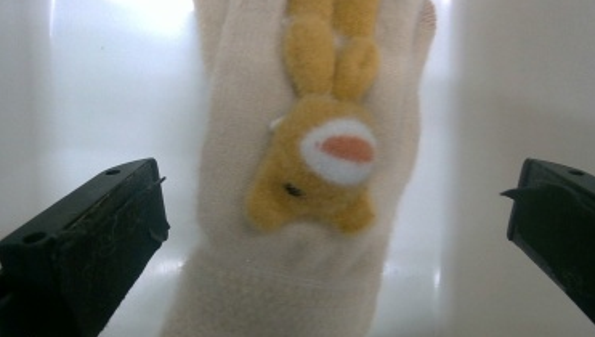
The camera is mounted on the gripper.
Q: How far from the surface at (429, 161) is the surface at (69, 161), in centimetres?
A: Around 16.3 centimetres
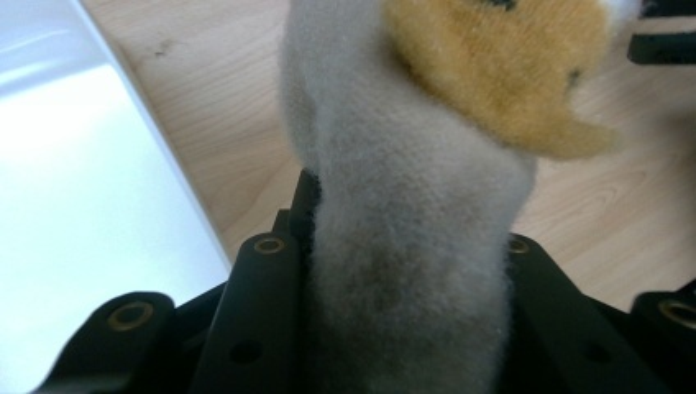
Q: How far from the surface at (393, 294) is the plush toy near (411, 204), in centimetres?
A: Around 1.6 centimetres
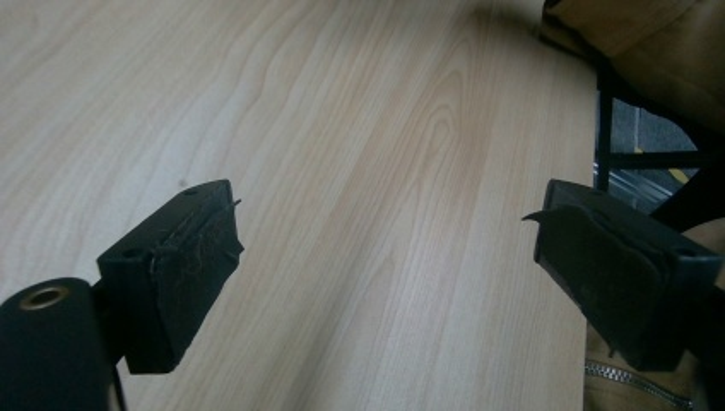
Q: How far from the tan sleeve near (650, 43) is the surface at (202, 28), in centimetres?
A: Around 33.0 centimetres
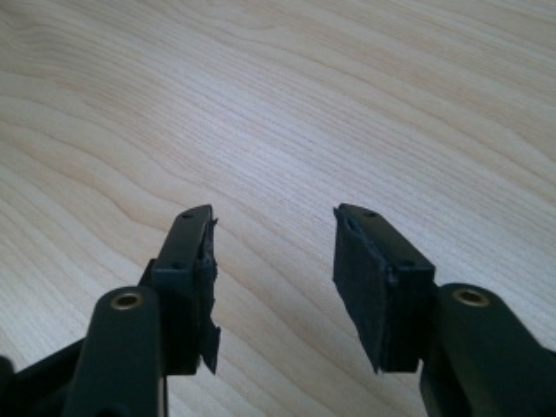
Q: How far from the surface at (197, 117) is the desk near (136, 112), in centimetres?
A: Around 3.4 centimetres
